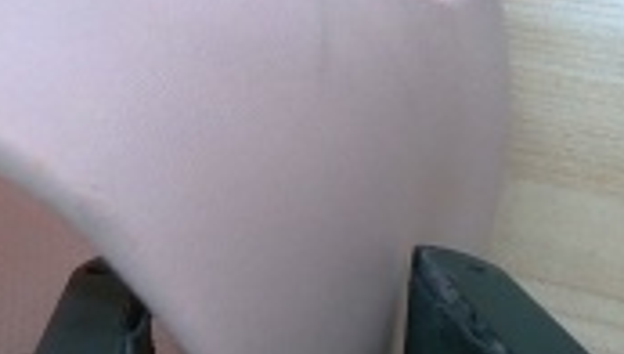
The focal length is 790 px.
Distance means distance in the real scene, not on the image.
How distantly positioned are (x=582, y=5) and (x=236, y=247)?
13.3 cm

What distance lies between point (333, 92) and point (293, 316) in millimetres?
26

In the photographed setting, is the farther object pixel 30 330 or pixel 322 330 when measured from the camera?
pixel 30 330

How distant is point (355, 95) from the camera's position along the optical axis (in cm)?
9.2

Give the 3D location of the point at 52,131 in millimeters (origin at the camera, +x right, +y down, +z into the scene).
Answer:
(-22, -4, 66)

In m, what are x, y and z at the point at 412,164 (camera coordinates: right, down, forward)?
(0.012, -0.001, 0.101)

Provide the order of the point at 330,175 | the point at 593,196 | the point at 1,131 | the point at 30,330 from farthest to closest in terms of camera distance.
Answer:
the point at 593,196 → the point at 30,330 → the point at 330,175 → the point at 1,131

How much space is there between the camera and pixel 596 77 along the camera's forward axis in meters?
0.172

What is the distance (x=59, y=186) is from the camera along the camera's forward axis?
6.4cm

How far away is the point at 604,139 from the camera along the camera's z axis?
16.4 centimetres

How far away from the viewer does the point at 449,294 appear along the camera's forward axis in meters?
0.087

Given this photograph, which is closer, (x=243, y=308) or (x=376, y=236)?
(x=243, y=308)

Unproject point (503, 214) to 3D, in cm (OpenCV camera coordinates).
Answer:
(3.6, 0.8, 15.7)

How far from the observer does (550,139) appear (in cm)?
16.5

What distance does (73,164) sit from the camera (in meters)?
0.065

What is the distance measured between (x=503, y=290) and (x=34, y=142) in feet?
0.169

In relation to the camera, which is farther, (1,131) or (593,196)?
(593,196)

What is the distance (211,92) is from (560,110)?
0.354 feet

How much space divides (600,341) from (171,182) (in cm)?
9.9

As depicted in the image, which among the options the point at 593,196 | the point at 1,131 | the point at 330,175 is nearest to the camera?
the point at 1,131

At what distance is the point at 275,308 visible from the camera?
0.075 metres

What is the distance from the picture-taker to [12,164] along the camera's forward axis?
0.064 m
